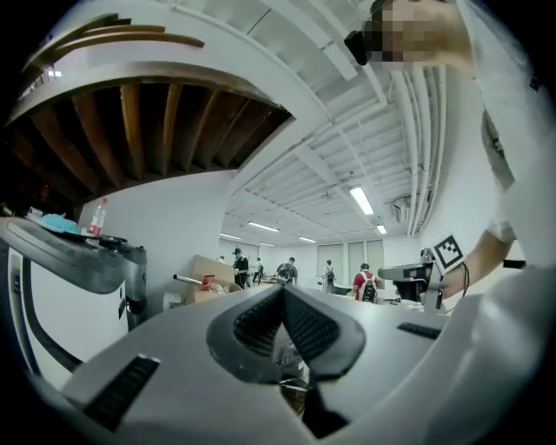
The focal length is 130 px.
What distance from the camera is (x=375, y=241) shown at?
14.436ft

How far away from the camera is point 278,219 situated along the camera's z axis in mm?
4181

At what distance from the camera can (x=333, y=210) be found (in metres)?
3.334

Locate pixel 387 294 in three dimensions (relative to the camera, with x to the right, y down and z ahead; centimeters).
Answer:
(382.9, 256.6, 354.1)

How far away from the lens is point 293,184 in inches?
95.69

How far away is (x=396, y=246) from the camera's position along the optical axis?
149.03 inches

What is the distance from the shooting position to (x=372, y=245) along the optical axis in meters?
4.448

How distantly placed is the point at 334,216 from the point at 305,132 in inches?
116.63

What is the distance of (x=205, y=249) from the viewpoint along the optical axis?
157.4cm

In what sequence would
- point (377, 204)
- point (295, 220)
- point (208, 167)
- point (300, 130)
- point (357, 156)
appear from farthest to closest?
point (295, 220) > point (377, 204) > point (208, 167) > point (357, 156) > point (300, 130)

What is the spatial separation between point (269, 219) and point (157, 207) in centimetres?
324.3

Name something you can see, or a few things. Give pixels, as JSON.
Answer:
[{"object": "machine", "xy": [62, 260]}]

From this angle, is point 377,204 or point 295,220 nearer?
point 377,204

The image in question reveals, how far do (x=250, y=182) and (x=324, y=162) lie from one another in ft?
3.948

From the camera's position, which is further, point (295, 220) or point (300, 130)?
point (295, 220)

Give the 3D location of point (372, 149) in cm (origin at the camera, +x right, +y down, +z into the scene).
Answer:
(123.4, -96.8, 141.8)

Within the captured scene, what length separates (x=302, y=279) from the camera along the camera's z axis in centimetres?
467.6

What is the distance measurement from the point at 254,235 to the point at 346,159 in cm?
373.2
